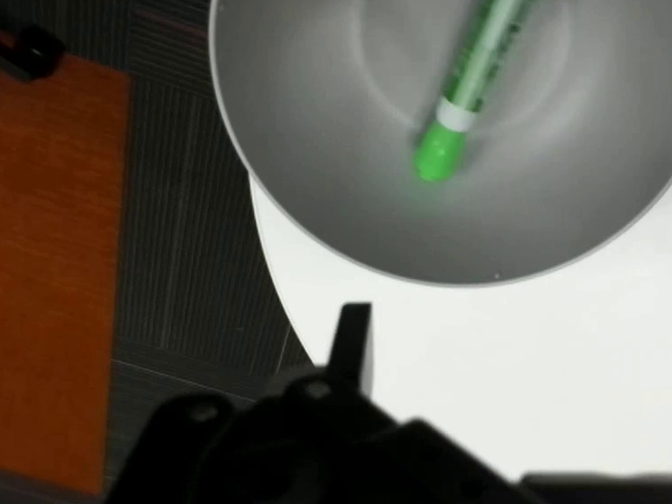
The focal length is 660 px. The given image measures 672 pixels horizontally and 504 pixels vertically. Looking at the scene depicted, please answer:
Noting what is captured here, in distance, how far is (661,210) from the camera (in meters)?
0.306

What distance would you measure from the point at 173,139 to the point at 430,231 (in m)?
0.980

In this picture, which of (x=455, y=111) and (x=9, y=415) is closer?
(x=455, y=111)

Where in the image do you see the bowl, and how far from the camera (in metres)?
(608, 147), 0.262 metres

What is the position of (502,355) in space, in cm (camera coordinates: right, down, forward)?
(9.8, 6.1, 37.8)

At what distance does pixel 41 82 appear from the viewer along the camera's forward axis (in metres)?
1.186

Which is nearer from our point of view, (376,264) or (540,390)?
(376,264)

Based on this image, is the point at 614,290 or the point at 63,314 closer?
the point at 614,290

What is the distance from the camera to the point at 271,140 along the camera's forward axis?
0.269 m

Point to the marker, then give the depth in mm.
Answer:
(489, 45), 260 mm

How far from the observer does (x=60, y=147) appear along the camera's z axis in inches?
49.27

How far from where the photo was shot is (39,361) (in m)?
1.584

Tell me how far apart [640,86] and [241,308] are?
118.1cm

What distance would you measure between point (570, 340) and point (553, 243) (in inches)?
4.69

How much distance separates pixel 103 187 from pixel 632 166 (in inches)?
46.02

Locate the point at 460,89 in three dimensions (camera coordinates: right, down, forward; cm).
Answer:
(5.3, -6.8, 27.2)

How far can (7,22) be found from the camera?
1140 millimetres

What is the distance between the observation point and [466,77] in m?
0.269

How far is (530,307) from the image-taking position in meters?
0.355
